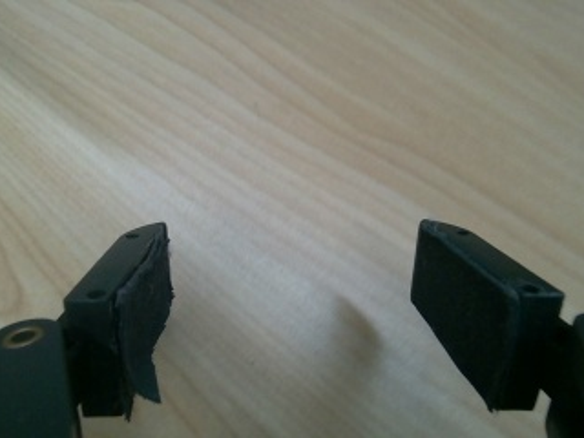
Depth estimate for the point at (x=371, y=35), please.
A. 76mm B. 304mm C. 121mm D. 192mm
D
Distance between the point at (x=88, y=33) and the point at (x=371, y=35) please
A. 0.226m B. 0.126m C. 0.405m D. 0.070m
B
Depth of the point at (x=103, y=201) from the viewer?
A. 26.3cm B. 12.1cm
B
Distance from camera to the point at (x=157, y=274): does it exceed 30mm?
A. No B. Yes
B
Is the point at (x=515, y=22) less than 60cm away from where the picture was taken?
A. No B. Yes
B
